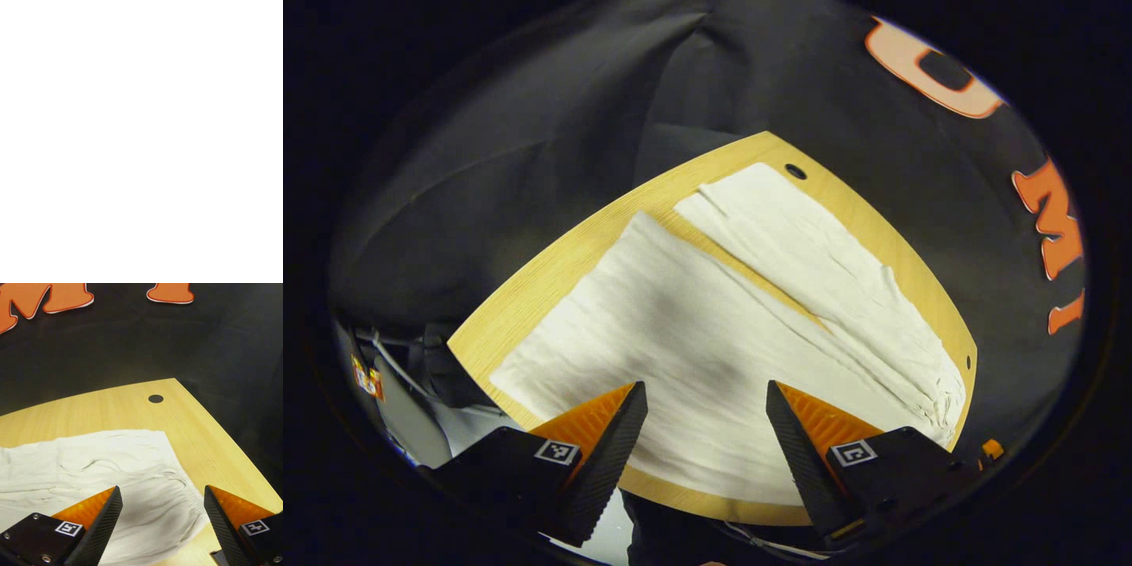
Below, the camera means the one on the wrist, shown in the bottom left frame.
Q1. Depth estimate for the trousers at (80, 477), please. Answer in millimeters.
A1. 320 millimeters

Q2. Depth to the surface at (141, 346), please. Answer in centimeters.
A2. 51.3 centimeters

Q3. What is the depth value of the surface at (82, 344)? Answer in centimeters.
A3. 43.9 centimeters

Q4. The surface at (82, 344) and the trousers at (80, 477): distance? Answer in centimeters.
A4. 44.3 centimeters

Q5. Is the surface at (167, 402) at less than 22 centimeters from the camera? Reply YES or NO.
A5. NO

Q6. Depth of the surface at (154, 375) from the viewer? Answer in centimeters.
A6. 64.9 centimeters

